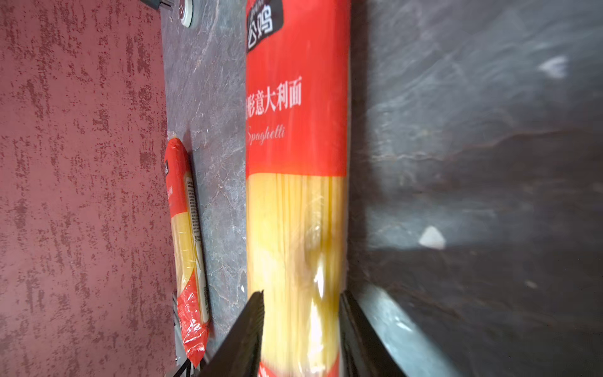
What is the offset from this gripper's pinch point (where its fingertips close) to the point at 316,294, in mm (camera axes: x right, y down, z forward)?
(9, -3, 1)

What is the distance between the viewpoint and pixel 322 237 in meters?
0.09

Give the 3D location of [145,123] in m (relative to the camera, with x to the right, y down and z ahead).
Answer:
(-0.351, -0.129, 0.489)

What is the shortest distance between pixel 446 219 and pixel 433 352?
0.05 m

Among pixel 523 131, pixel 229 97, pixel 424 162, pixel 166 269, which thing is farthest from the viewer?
pixel 166 269

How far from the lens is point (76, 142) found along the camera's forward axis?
0.42 metres

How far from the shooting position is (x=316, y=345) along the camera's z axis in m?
0.10

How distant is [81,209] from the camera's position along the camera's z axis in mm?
420

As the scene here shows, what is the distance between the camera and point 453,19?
2.96 inches

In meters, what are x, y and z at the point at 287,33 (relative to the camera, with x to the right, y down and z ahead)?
(-0.005, -0.065, 0.099)

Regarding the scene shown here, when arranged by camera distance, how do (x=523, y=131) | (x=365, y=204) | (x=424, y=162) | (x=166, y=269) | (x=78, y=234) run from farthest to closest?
(x=166, y=269) > (x=78, y=234) > (x=365, y=204) > (x=424, y=162) > (x=523, y=131)

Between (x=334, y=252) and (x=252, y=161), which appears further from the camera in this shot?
(x=252, y=161)

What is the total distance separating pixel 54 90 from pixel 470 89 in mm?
624

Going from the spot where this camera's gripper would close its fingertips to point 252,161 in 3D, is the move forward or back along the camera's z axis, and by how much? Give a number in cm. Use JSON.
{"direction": "forward", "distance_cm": 2.7}

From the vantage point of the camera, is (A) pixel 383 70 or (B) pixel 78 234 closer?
(A) pixel 383 70

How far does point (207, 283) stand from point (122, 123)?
0.39m

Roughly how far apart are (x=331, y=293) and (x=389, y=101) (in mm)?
84

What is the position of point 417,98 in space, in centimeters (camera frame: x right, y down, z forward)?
(4.8, -3.2, 8.5)

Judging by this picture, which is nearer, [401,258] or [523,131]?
[523,131]

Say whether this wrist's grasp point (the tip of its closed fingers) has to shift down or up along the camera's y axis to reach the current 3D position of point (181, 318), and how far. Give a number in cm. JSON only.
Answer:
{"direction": "down", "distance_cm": 12.6}

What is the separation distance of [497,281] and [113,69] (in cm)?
65.1

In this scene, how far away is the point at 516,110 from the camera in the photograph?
0.07 m

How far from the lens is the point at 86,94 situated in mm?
425

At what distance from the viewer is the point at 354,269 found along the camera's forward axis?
11.3 cm

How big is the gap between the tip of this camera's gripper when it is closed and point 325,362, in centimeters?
2.9

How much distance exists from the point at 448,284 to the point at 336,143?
6.7 cm

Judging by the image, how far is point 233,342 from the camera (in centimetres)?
6.6
